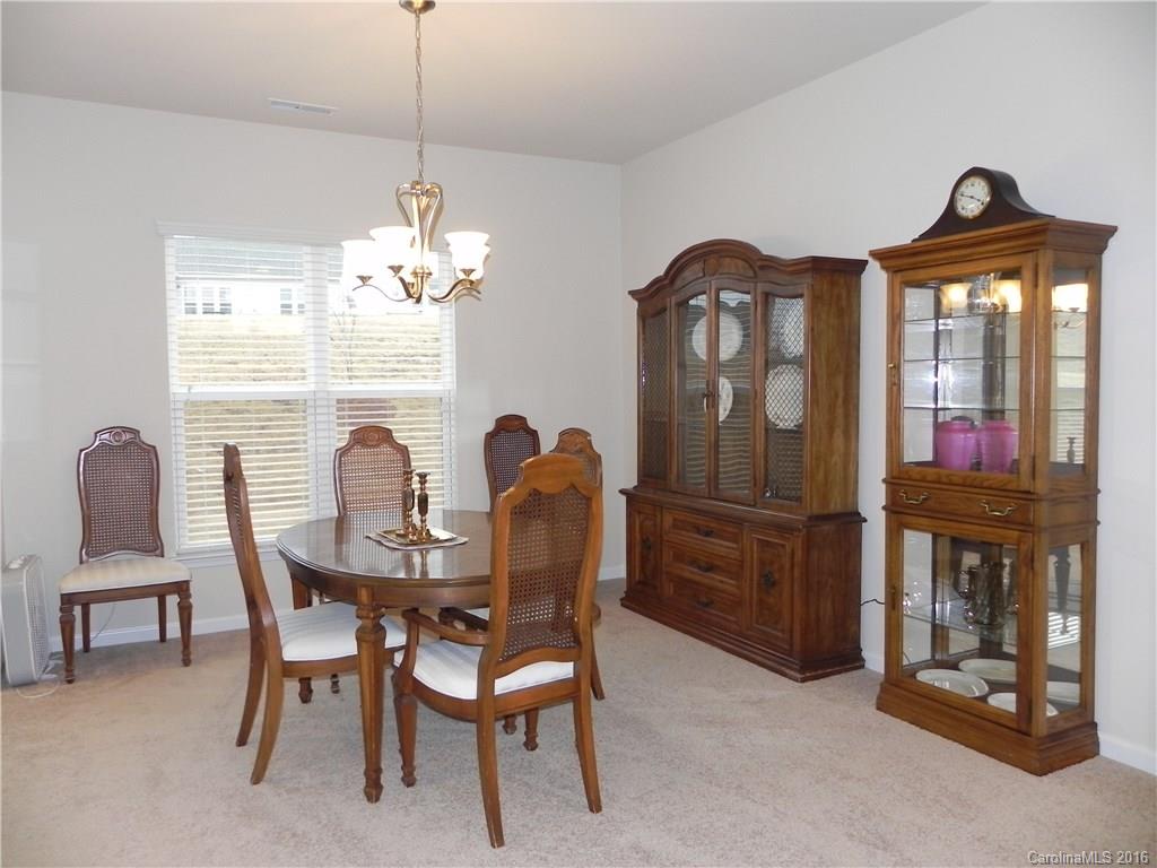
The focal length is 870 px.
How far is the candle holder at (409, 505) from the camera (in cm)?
339.7
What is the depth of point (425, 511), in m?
3.299
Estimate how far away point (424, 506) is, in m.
3.299
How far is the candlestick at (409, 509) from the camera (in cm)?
339.7
